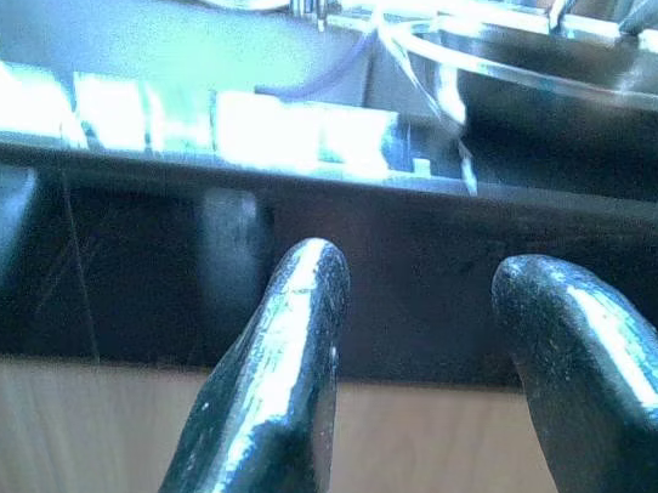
[request] Depth to the spot at pixel (66, 251), please. Use a full sentence.
[reply] The spot at pixel (66, 251) lies at roughly 19.5 cm from the camera.
[request] What is the distance between the spot at pixel (612, 236) and the spot at pixel (60, 476), measured point to point? Use a full sentence.
[reply] From the spot at pixel (612, 236) to the spot at pixel (60, 476) it is 34.4 cm.
[request] How far are the spot at pixel (240, 39) and the spot at pixel (591, 449) from each other? Use a full sentence.
[reply] A string stretched from the spot at pixel (240, 39) to the spot at pixel (591, 449) would measure 64.0 cm.
